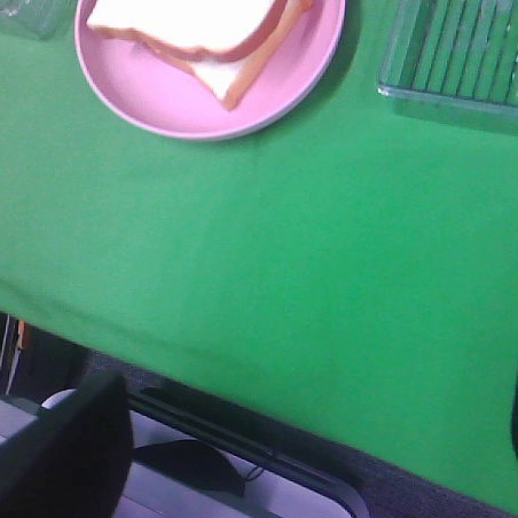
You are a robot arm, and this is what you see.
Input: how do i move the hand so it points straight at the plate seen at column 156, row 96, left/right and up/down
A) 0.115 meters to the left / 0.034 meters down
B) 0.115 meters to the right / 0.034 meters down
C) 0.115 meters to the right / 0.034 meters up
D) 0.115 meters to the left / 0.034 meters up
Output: D
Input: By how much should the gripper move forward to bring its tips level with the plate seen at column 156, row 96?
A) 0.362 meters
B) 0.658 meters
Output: A
